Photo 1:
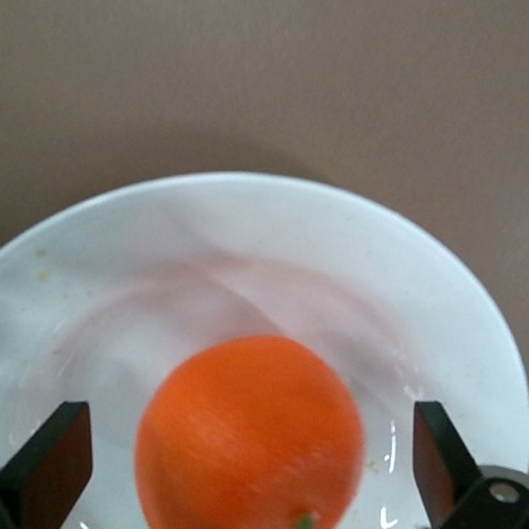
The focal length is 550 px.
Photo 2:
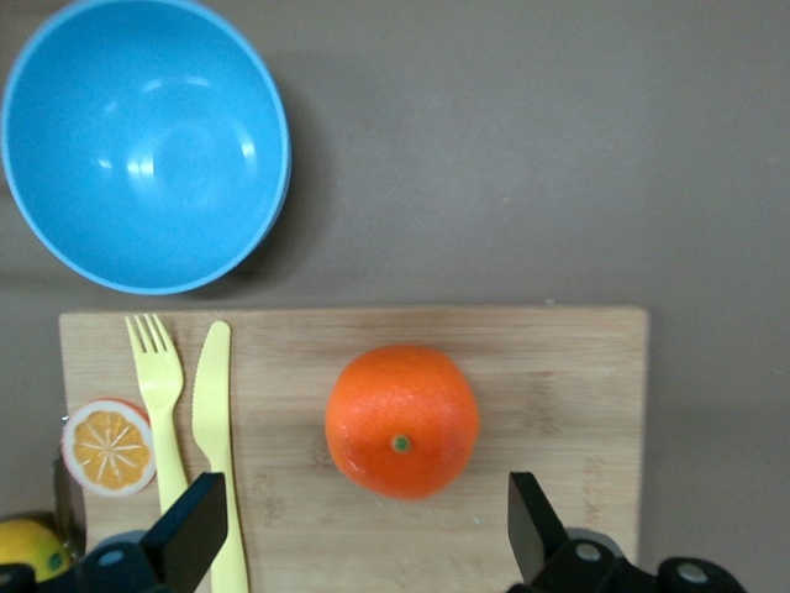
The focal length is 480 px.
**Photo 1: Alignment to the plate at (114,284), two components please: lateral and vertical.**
Left 4.9 centimeters / up 3.3 centimeters.

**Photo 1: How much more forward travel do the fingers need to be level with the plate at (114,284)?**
Approx. 2.6 centimeters.

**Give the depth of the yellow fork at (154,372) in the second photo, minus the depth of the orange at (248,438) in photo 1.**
11.5 centimeters.

